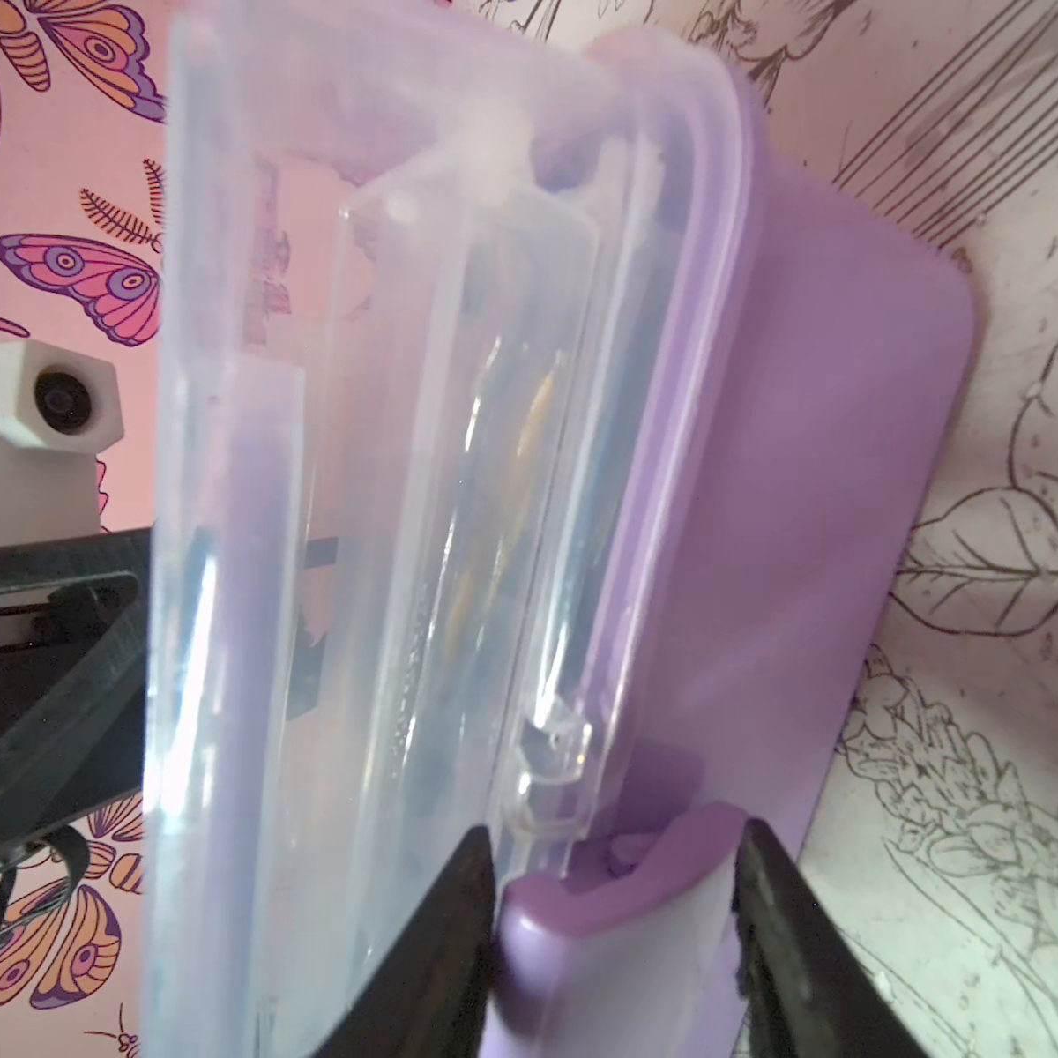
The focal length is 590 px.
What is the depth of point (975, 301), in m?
0.118
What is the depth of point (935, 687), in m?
0.120
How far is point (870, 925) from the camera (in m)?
0.128
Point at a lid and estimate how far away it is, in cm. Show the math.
Position in the image: (461, 226)
Endpoints: (155, 524), (663, 544)
Apparent size = sqrt((663 - 155)^2 + (544 - 524)^2) = 508 px
True size ≈ 6.6 cm
Depth = focal length * true size / apparent size = 590 * 6.6 / 508 = 7.7 cm
